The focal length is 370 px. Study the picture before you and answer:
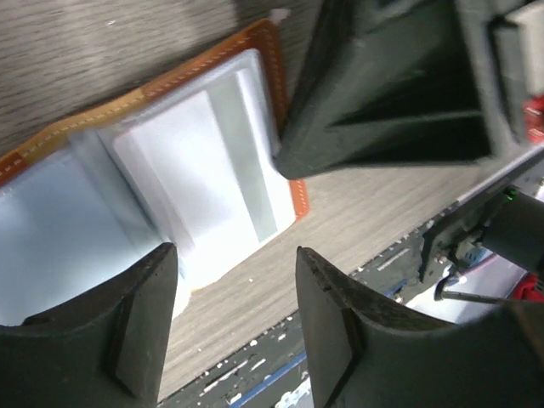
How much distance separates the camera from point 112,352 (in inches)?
2.83

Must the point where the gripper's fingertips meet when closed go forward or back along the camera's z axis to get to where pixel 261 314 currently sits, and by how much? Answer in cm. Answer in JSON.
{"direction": "forward", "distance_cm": 8.9}

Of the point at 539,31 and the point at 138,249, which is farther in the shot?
the point at 138,249

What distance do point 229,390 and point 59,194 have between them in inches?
8.16

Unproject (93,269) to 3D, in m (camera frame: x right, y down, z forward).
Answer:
(-0.065, 0.024, 0.128)

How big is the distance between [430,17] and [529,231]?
32.1cm

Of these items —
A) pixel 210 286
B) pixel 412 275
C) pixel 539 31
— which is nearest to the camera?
pixel 539 31

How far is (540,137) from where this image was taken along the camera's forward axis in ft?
0.354

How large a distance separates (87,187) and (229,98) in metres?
0.056

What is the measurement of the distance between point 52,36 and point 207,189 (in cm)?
7.0

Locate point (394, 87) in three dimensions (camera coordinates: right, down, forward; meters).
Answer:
(0.036, -0.034, 0.112)

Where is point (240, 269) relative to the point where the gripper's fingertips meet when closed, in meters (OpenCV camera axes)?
(-0.003, 0.017, 0.053)

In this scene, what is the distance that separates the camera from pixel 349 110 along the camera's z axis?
0.120 meters

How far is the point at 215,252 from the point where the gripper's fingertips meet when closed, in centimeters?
1.6

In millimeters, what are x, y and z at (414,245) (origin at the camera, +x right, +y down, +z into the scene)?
(123, 36, 330)

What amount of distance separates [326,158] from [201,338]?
13.4cm

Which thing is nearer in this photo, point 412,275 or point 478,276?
point 412,275

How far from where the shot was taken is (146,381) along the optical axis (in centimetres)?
9.8

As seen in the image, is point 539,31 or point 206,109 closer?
point 539,31

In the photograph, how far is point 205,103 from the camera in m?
0.121

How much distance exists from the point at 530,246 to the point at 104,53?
0.369 meters

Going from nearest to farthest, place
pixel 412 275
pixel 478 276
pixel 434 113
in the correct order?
pixel 434 113
pixel 412 275
pixel 478 276

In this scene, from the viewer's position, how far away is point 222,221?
15.3cm

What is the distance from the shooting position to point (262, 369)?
10.79 inches

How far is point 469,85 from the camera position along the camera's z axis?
10.4 cm

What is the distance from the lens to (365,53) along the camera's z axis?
9.6 cm

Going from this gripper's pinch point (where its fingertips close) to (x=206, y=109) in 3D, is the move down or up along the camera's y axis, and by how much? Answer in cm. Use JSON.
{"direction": "up", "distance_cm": 5.1}
